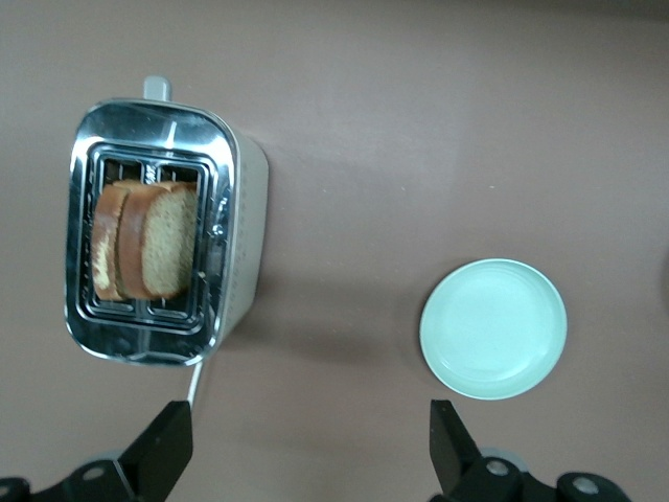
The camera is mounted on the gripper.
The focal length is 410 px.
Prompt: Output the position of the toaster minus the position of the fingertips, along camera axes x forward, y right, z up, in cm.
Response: (19.2, -15.6, 16.4)

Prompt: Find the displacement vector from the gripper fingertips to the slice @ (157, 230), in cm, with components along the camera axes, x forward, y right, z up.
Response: (17.7, -14.2, 8.3)

